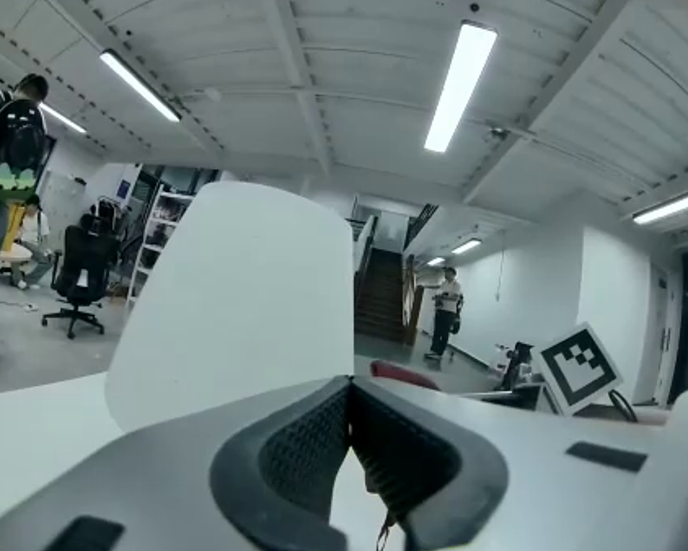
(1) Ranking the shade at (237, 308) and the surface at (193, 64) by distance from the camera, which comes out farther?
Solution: the surface at (193, 64)
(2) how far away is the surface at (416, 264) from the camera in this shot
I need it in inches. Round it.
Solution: 212 inches
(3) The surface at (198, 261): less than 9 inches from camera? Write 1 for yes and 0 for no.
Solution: 1
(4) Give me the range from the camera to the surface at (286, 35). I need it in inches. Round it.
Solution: 51 inches
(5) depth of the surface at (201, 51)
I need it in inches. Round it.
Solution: 64 inches
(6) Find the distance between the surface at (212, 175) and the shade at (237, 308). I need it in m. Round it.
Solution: 6.57 meters
